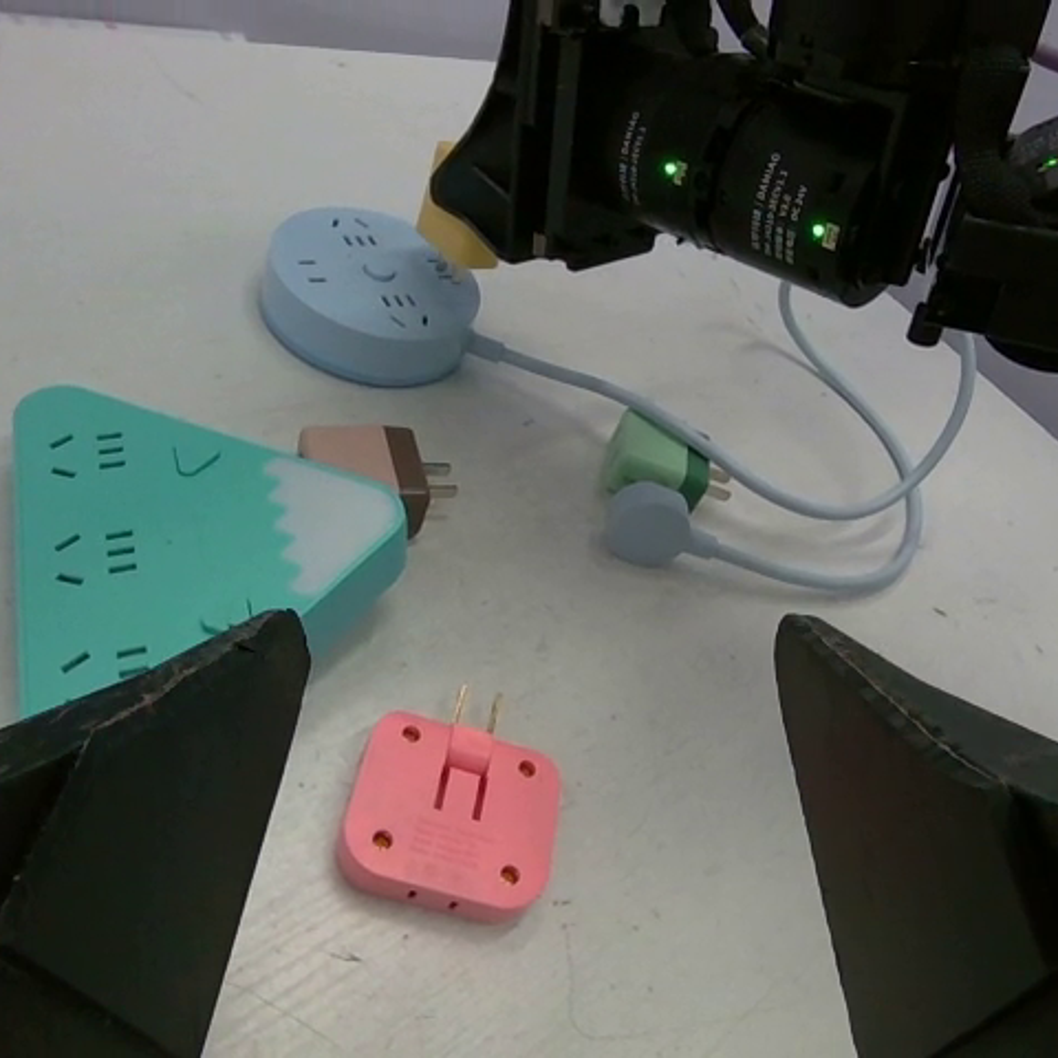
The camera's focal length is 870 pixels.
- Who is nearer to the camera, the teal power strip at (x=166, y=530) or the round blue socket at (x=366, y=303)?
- The teal power strip
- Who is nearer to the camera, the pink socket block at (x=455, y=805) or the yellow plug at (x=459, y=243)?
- The pink socket block
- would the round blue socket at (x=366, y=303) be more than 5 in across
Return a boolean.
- False
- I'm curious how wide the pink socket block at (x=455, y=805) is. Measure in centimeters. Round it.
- 6 cm
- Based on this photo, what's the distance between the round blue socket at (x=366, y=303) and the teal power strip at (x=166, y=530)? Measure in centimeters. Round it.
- 16 cm
